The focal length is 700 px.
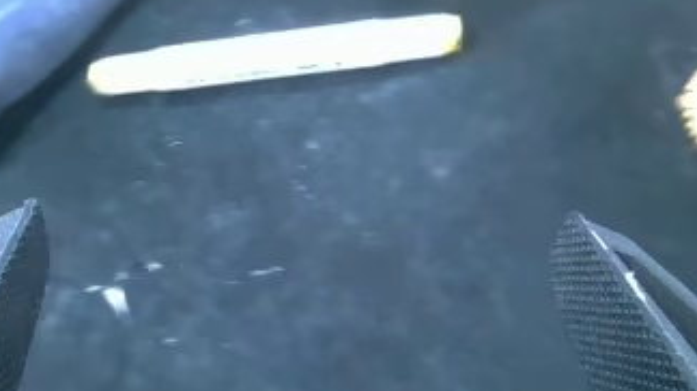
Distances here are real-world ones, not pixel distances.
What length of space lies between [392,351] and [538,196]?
0.075 metres

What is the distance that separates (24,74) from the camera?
0.306 m

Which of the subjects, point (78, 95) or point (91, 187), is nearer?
point (91, 187)

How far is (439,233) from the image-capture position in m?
0.254

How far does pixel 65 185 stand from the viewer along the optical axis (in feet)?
0.940

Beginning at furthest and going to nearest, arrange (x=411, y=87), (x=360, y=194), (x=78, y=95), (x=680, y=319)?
(x=78, y=95)
(x=411, y=87)
(x=360, y=194)
(x=680, y=319)

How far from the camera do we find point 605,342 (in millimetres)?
121

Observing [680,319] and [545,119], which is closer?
[680,319]

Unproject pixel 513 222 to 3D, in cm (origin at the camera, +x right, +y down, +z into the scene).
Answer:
(5.6, 1.0, 25.2)

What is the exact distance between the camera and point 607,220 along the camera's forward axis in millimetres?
248

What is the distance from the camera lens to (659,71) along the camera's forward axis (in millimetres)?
275

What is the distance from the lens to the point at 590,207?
0.826 feet

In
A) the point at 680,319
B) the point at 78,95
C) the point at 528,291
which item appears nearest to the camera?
the point at 680,319

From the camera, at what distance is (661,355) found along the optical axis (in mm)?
104

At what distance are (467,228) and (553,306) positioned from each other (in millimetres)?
39

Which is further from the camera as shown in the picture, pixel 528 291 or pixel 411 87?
pixel 411 87

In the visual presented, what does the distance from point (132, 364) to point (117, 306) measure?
0.025m

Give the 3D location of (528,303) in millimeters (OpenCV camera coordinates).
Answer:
(58, 36, 237)

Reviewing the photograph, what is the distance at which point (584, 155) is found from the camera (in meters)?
0.262

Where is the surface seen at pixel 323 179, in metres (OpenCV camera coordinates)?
(-0.010, -0.006, 0.272)

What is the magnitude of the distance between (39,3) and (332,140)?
0.150 meters

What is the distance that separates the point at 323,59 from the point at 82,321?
0.142m
